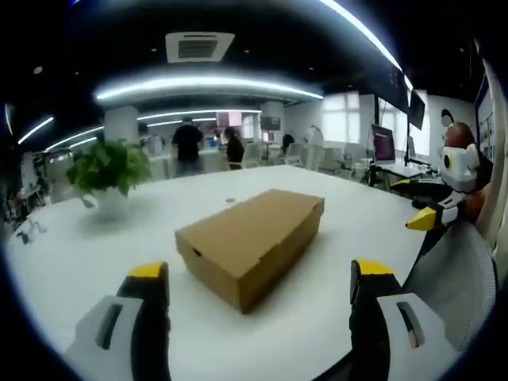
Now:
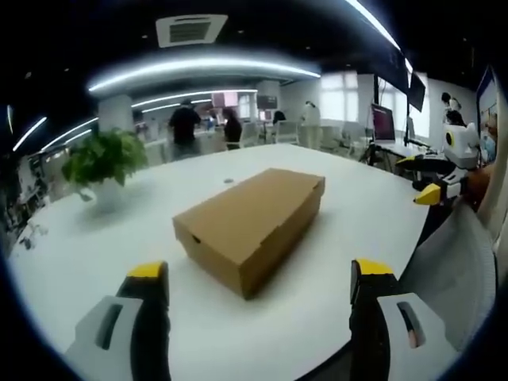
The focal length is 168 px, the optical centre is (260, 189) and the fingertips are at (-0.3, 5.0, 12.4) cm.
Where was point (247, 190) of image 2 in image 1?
[248, 209]
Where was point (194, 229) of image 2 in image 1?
[196, 243]
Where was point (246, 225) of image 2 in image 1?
[246, 242]
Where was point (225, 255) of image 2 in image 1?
[225, 269]
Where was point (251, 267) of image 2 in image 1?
[249, 282]
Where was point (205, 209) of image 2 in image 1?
[207, 225]
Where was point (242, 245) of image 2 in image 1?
[241, 260]
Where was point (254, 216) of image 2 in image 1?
[253, 234]
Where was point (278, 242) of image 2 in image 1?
[277, 259]
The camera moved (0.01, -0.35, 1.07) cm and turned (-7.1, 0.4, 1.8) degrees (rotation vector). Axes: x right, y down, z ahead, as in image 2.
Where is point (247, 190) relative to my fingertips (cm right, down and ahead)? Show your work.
Same point in image 1: (248, 209)
Lens distortion: small
Without the rotation = (248, 209) rotated by (7.1, -0.4, -1.8) degrees = (247, 188)
Shift in y = 188 - 190 = -2 px, too small to triangulate
Depth ~ 33.1 cm
Right of the camera = (x - centre x) * depth / focal length = (247 - 260) * 33.1 / 168 = -2.6 cm
Down from the camera = (y - centre y) * depth / focal length = (190 - 189) * 33.1 / 168 = 0.2 cm
Offset = (right, down, depth) - fingertips = (-2.6, 0.2, 33.1) - (-0.3, 5.0, 12.4) = (-2.3, -4.8, 20.7) cm
Would the fingertips close on that exact spot? no
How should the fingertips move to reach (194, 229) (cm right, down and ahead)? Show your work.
Same point in image 1: (196, 243)
Lens distortion: small
Without the rotation = (196, 243) rotated by (7.1, -0.4, -1.8) degrees = (198, 223)
Shift in y = 223 - 229 = -6 px, too small to triangulate
Depth ~ 22.0 cm
Right of the camera ~ -9.2 cm
Down from the camera ~ 5.7 cm
Offset = (right, down, depth) - fingertips = (-9.2, 5.7, 22.0) - (-0.3, 5.0, 12.4) = (-8.9, 0.7, 9.6) cm
Would the fingertips close on that exact spot? no
